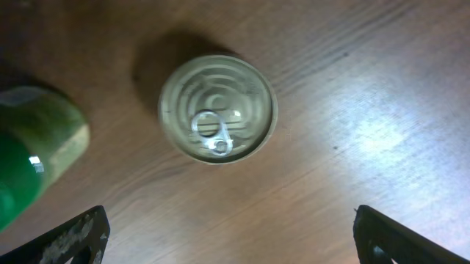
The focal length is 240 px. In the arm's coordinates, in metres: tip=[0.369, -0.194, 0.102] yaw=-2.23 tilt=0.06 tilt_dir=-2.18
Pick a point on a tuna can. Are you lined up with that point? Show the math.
Tuna can: at (217, 111)
Spot straight below the gripper: (226, 134)
Gap right in the picture ≈ -0.006 m
Gap up in the picture ≈ 0.017 m
Picture right, in the arm's axes = (cos(yaw), sin(yaw)) = (cos(-2.23), sin(-2.23)) = (-0.612, -0.790)
Picture up, in the arm's axes = (-sin(yaw), cos(yaw)) = (0.790, -0.612)
Move = gap right · picture right + gap up · picture up = -0.006 · (-0.612, -0.790) + 0.017 · (0.790, -0.612) = (0.017, -0.006) m
Goal = tip + move = (0.369, -0.194) + (0.017, -0.006) = (0.386, -0.200) m
Distance to move = √(0.017² + (-0.006)²) = 0.018 m
Lined up (within 0.02 m)? 0.018 < 0.02, so yes
